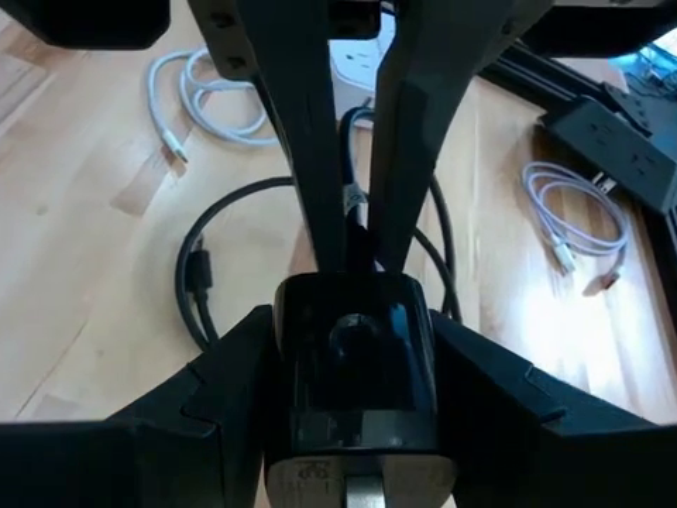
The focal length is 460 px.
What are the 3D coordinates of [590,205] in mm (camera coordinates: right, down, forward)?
(242, -47, 454)

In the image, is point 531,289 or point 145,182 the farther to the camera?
point 531,289

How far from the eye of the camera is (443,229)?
14.06 inches

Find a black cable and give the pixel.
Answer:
[196,275]

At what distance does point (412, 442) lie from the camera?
6.9cm

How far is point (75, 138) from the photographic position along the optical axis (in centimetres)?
27.1

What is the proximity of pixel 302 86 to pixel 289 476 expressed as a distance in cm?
7.9

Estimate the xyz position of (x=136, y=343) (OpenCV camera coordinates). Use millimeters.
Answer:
(-103, 46, 228)

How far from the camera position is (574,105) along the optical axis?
0.44 m

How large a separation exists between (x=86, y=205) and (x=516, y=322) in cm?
29.7

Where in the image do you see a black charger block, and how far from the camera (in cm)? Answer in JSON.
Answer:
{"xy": [351, 353], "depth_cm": 7.6}

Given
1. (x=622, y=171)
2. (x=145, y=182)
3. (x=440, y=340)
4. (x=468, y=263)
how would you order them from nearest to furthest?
1. (x=440, y=340)
2. (x=145, y=182)
3. (x=468, y=263)
4. (x=622, y=171)

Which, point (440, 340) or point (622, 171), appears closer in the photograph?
point (440, 340)

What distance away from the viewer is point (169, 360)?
0.23m

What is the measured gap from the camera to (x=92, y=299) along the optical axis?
0.754ft

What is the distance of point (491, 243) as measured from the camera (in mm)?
372

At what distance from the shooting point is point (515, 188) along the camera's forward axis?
0.42m

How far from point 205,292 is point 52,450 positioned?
8.92 inches

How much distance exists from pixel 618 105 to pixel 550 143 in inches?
4.93
